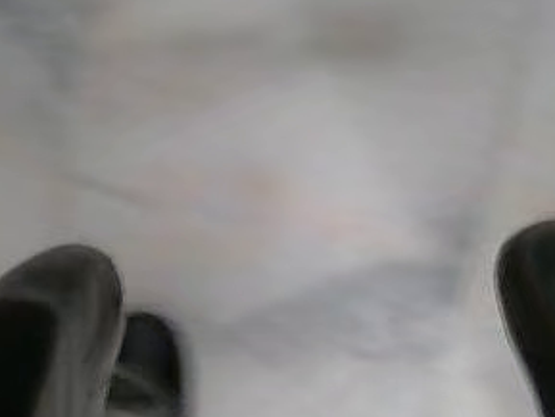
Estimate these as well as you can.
1. What's the z-distance of the point at (106, 187) from the camera?
[a] 27.8 cm
[b] 59.3 cm
[c] 19.0 cm
[d] 40.6 cm
b
2. Find the distance between the point at (223, 304) and the camera.
[a] 59.9 cm
[b] 21.9 cm
[c] 36.2 cm
a
3. Tell me the distance from the camera to the point at (262, 223).
[a] 127.2 cm
[b] 60.0 cm
[c] 87.4 cm
b
4. The point at (70, 225) is how far from the camera?
[a] 59.2 cm
[b] 36.3 cm
a
